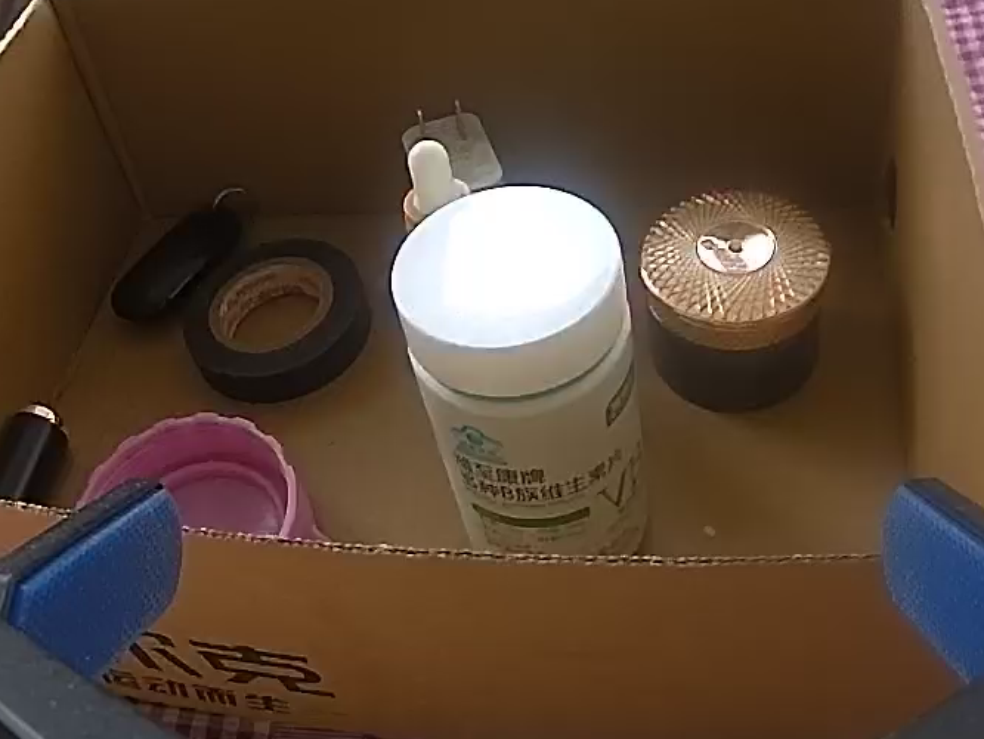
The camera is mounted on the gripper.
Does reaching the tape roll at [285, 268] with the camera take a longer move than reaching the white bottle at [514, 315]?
yes
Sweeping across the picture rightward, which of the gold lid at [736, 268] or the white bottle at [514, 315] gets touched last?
the gold lid
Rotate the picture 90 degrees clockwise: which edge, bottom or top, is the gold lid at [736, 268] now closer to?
bottom
